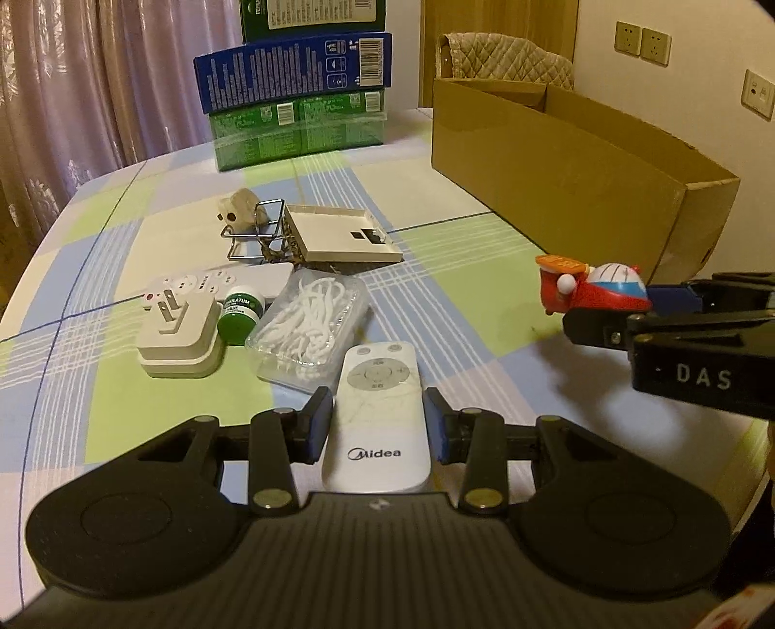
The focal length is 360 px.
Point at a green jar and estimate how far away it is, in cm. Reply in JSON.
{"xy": [243, 304], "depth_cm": 23.9}
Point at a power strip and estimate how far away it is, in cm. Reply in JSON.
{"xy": [267, 278], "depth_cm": 27.2}
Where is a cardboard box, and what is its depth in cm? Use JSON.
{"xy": [256, 73], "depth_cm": 39.5}
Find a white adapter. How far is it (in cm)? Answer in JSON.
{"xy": [178, 341], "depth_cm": 21.3}
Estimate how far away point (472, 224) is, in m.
0.364
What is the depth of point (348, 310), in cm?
24.1
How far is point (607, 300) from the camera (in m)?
0.151
